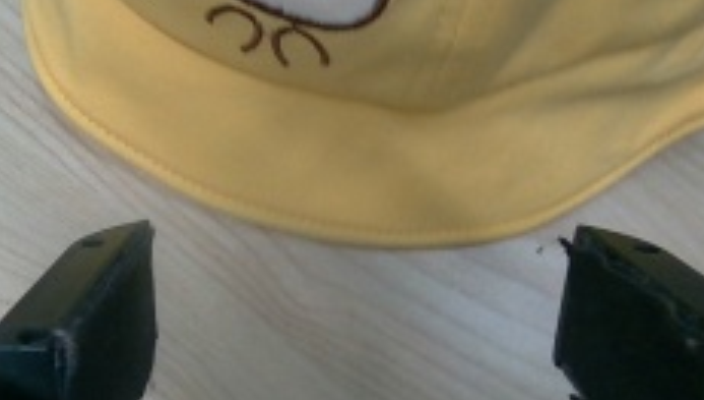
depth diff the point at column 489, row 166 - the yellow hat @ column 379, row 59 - 4.1 cm
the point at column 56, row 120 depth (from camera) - 18.7 cm
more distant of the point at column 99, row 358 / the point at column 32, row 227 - the point at column 32, row 227
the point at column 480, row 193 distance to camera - 19.4 cm
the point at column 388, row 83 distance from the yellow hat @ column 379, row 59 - 1.0 cm
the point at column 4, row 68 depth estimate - 18.8 cm
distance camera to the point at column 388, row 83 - 15.9 cm
